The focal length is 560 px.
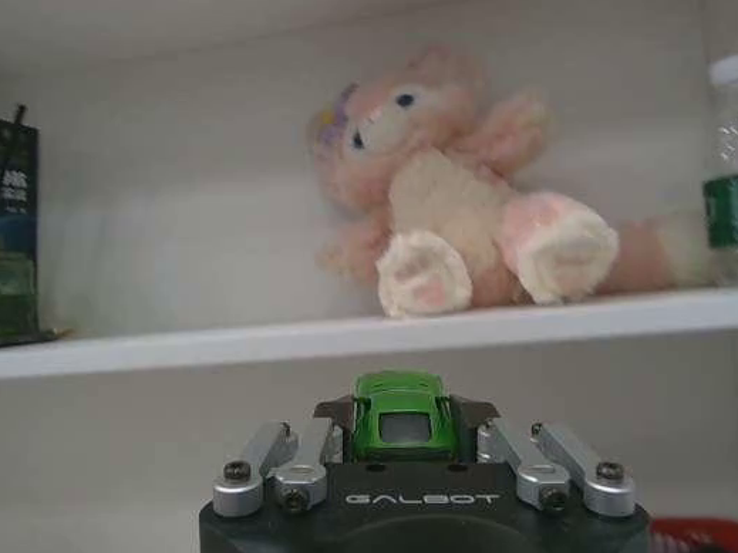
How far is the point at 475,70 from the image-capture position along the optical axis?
1.761 feet

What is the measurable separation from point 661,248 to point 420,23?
1.111 feet

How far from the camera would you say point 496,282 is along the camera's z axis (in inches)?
17.93

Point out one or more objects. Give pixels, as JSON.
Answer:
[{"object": "green car", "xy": [401, 417]}]

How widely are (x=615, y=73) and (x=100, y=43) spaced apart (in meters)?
0.55

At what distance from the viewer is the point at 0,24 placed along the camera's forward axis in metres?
0.56

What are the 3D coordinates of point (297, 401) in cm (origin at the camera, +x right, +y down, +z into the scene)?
(-7.9, 14.0, 62.0)

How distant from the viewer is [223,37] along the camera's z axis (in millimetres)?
625

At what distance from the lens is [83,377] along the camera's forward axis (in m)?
0.67

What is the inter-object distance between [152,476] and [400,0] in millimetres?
601

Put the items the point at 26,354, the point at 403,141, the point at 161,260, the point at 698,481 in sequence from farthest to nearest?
1. the point at 161,260
2. the point at 698,481
3. the point at 403,141
4. the point at 26,354

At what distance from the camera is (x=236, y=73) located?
634 mm

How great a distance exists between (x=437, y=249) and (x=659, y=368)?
11.98 inches

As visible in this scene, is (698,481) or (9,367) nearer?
(9,367)

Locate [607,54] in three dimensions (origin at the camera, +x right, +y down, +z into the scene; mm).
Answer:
(244, -227, 565)

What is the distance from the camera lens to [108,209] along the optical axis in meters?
0.66

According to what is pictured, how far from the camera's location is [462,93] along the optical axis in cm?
51.1

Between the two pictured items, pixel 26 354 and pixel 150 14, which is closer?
pixel 26 354
